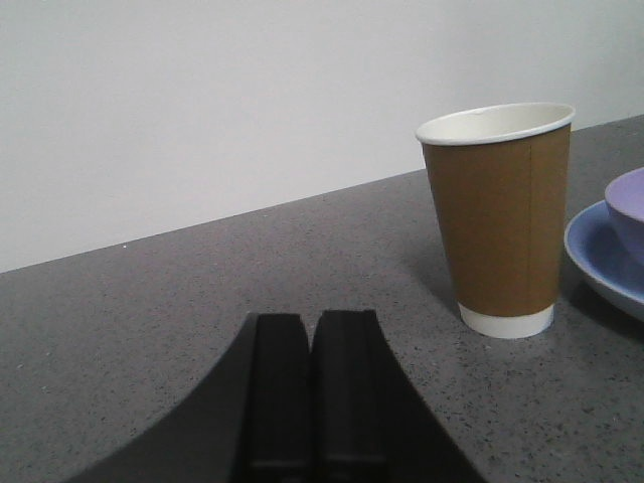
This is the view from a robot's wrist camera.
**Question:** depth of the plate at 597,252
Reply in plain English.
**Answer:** Looks like 35.1 centimeters.

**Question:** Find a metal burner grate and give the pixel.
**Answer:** I can't tell, because I don't see any metal burner grate.

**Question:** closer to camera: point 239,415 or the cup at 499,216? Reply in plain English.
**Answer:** Point 239,415 is closer to the camera.

